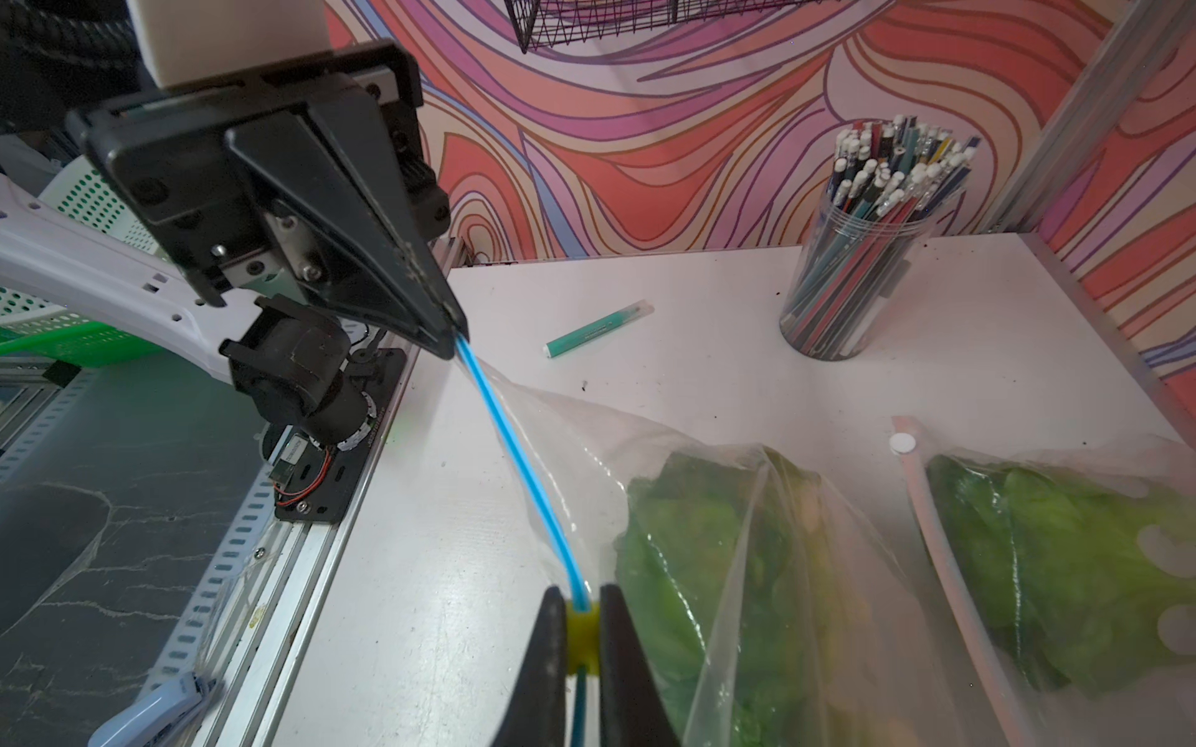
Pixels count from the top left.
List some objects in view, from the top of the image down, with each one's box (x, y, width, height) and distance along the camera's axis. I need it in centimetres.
- clear plastic cup: [780, 196, 153, 164], 35.3 cm
- green marker: [544, 300, 110, 59], 47.3 cm

